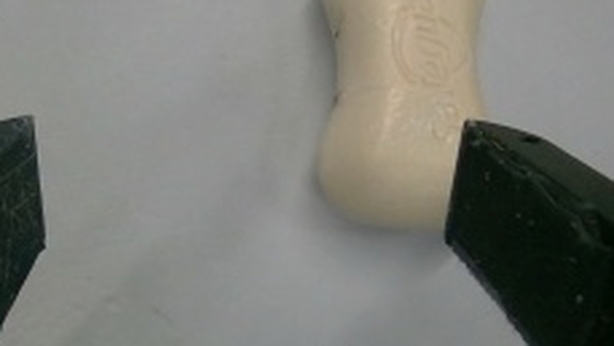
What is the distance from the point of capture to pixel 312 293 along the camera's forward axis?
0.570ft

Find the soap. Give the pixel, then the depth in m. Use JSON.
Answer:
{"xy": [403, 76], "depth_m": 0.163}

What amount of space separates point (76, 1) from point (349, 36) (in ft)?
0.292

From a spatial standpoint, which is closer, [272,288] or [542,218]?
[542,218]

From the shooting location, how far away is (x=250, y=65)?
18.8 centimetres

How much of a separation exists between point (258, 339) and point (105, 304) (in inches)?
1.76

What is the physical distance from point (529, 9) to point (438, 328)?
0.116 m

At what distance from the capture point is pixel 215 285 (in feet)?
0.551

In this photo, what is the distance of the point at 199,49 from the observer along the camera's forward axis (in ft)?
0.610

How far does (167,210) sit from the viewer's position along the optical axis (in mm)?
170

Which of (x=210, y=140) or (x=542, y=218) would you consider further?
(x=210, y=140)

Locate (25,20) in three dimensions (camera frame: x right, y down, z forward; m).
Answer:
(-0.091, -0.049, 0.175)

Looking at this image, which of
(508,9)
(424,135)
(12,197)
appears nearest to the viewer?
(12,197)

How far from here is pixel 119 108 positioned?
17.5cm

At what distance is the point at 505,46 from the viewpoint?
21.0 centimetres

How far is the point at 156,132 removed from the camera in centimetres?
17.6

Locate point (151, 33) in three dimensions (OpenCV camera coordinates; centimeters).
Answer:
(-5.1, -4.5, 18.4)
